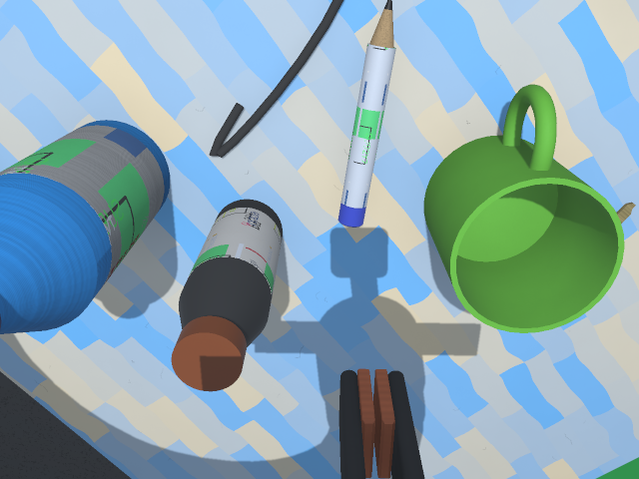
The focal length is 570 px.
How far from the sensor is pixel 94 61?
12.93 inches

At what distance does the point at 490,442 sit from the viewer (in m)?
0.440

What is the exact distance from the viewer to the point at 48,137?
34.7 centimetres

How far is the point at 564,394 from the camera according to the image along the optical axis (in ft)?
1.382

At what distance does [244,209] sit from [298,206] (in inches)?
1.44

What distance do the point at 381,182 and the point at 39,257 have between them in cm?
20.4

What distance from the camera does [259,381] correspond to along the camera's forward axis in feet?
1.374

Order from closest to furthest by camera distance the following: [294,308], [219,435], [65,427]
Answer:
[294,308], [219,435], [65,427]

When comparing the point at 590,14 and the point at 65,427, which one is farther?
the point at 65,427

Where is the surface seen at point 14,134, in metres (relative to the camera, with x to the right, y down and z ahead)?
(-0.184, -0.063, 0.346)

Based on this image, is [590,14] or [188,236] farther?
[188,236]

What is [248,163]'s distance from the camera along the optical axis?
0.352m

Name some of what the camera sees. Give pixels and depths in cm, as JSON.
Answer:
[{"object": "mug", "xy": [524, 233], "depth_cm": 36.5}, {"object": "bottle", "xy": [228, 295], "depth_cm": 26.0}, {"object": "marker", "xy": [368, 121], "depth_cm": 32.4}]

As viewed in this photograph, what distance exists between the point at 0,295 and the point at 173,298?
0.184 m

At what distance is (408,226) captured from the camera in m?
0.368

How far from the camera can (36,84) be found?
334 mm

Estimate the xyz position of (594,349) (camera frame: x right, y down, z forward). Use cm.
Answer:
(19.7, 7.9, 40.5)

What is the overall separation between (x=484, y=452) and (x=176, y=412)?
0.789ft
